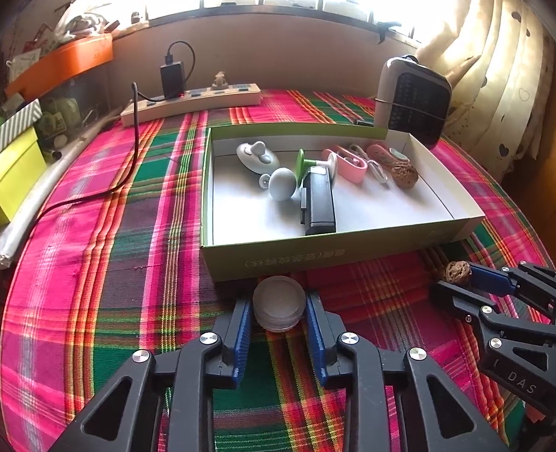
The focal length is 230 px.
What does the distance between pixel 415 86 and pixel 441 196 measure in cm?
15.6

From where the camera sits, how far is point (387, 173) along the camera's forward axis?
22.6 cm

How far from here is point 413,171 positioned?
19.7cm

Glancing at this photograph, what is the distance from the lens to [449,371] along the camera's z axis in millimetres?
92

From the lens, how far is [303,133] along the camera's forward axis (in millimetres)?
221

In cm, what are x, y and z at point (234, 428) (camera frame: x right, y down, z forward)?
(-2.1, 9.8, 7.6)

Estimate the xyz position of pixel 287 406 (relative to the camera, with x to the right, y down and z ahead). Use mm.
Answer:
(5, 89, 87)

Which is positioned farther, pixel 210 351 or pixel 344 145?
pixel 344 145

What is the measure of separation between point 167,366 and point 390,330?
4.77 inches

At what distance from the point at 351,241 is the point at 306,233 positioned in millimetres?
27

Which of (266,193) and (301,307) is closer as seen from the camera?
(301,307)

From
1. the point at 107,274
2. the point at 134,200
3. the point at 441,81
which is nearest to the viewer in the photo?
the point at 107,274

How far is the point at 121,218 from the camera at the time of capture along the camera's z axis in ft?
0.535

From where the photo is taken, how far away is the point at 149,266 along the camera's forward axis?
13.5 centimetres

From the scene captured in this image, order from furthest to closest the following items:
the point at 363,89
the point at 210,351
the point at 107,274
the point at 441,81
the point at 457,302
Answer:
the point at 363,89 → the point at 441,81 → the point at 107,274 → the point at 457,302 → the point at 210,351

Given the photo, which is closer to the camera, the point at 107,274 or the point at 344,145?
the point at 107,274

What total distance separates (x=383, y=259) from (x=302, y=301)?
3.02 inches

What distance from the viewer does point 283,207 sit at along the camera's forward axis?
0.177 meters

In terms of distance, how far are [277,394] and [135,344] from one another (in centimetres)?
8.4

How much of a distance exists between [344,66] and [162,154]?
1.611 ft

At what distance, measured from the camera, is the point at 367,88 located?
1.621ft

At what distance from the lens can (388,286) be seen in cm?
13.5

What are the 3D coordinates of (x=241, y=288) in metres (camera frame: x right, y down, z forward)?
(-0.022, 0.037, 0.130)
